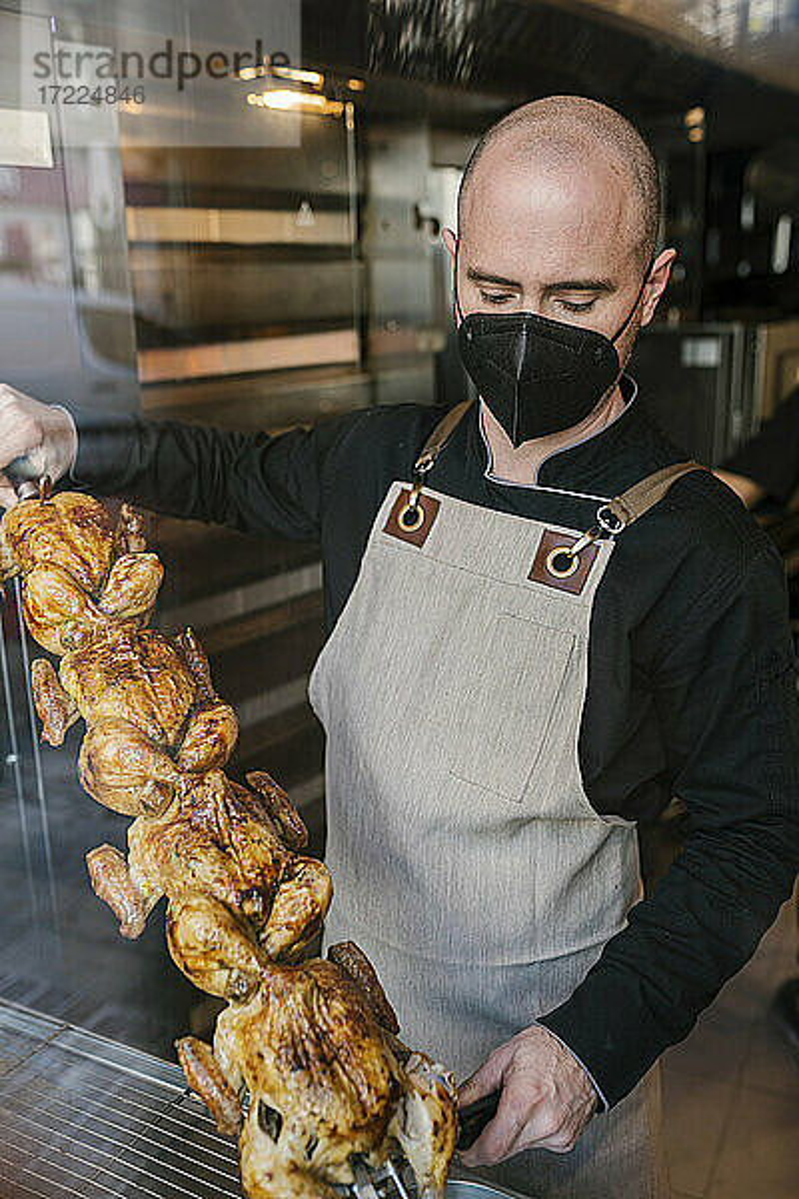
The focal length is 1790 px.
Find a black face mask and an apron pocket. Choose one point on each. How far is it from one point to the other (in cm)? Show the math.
Black face mask: at (538, 368), depth ≈ 145.2 cm
Apron pocket: at (504, 702), depth ≈ 151.4 cm
Difference in the image plane ≈ 27.5 cm
Depth difference = 151.4 − 145.2 = 6.2 cm
Distance = √(difference in the image plane² + depth difference²) = √(27.5² + 6.2²) = 28.2 cm
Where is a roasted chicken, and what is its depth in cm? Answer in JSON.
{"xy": [322, 1082], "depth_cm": 126.7}
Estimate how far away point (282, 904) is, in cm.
134.7
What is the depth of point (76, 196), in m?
1.612
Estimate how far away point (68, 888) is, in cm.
169.3
